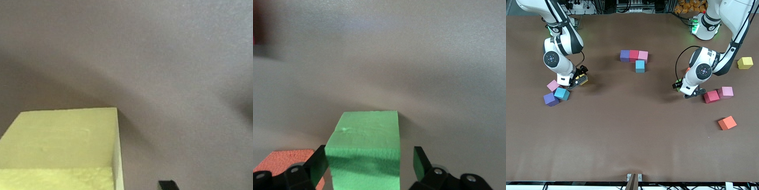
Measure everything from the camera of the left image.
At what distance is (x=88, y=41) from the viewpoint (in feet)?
0.601

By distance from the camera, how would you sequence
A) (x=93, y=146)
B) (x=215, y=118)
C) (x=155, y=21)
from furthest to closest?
1. (x=215, y=118)
2. (x=155, y=21)
3. (x=93, y=146)

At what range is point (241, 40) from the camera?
0.601 feet

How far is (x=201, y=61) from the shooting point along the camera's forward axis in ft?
0.616

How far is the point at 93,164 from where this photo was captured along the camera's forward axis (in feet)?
0.439

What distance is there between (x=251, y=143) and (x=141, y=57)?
0.081 meters

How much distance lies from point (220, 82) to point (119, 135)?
0.064 metres

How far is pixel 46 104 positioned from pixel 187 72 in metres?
0.082

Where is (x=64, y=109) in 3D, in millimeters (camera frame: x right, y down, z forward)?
(-37, 9, 197)

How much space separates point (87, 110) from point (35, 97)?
32 millimetres

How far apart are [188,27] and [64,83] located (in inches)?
2.94

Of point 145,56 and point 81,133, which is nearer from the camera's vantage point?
point 81,133

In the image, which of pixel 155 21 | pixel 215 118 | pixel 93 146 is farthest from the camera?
pixel 215 118

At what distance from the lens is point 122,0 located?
175mm

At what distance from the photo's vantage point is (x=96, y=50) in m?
0.185

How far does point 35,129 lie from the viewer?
171mm

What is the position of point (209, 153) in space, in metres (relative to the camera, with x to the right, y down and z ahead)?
(0.047, 0.033, 0.209)

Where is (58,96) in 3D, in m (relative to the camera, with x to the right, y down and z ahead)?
(-0.040, 0.001, 0.195)

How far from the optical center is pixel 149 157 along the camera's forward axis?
0.210 meters

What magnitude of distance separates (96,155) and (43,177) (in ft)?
0.075

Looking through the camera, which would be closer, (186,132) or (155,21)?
(155,21)

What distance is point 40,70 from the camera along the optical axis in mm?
189

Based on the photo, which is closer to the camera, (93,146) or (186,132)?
(93,146)
